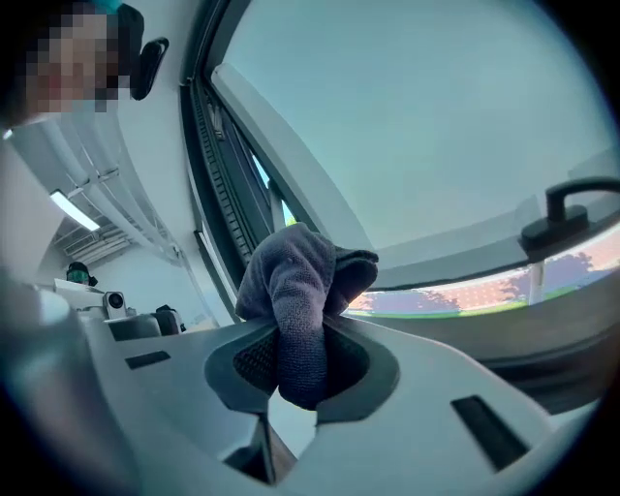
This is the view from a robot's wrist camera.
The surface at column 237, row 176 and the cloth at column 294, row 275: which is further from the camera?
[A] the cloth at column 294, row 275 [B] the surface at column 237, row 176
[B] the surface at column 237, row 176
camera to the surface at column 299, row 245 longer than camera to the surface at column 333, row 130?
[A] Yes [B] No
[B] No
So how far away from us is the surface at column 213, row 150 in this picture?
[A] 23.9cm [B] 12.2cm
[A] 23.9cm
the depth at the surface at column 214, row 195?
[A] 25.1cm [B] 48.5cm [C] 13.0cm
[A] 25.1cm
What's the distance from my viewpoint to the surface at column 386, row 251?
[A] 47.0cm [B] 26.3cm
[B] 26.3cm
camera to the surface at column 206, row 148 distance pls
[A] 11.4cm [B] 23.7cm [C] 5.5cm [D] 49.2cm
[B] 23.7cm
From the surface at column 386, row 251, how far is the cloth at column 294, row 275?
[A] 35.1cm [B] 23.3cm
[B] 23.3cm
